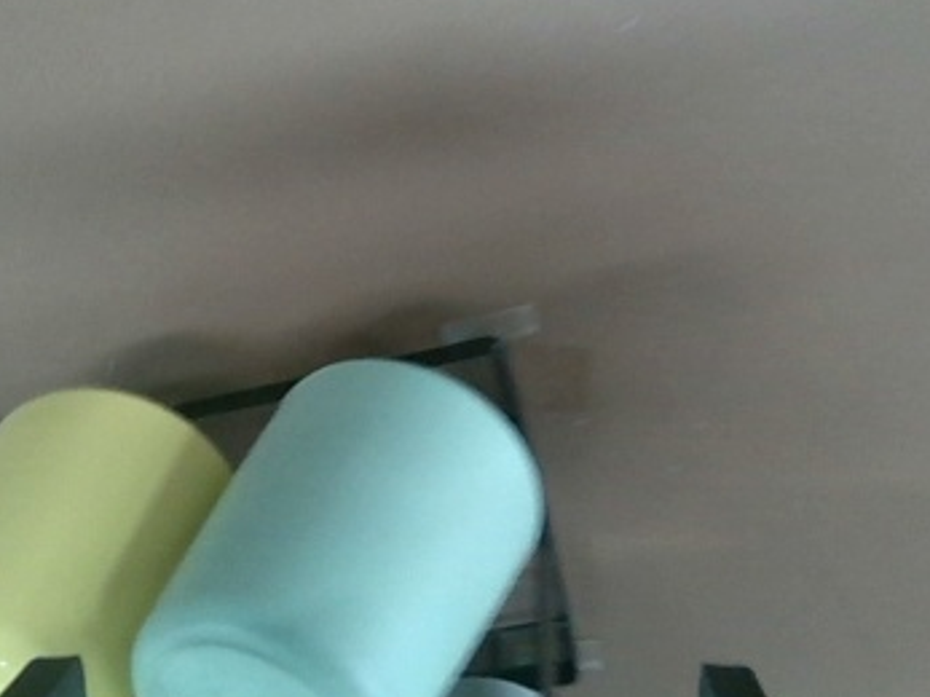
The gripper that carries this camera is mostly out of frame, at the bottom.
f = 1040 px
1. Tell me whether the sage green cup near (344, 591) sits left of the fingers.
Yes.
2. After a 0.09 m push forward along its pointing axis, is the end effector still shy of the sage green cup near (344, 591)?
No.
